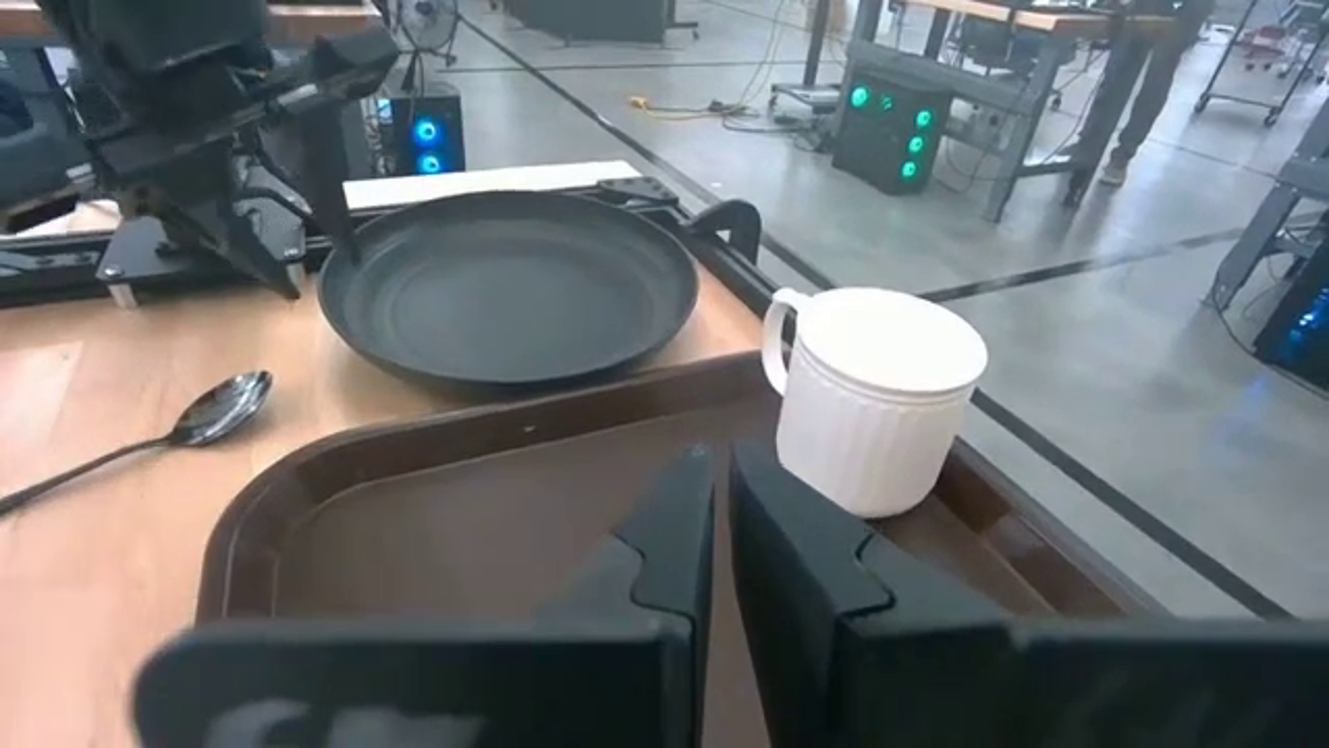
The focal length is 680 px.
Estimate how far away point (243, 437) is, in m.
0.361
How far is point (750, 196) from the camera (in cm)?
334.8
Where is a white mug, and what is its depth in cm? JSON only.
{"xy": [887, 360], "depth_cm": 30.0}
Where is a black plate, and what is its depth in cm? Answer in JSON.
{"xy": [513, 289], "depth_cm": 50.2}
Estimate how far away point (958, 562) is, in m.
0.316
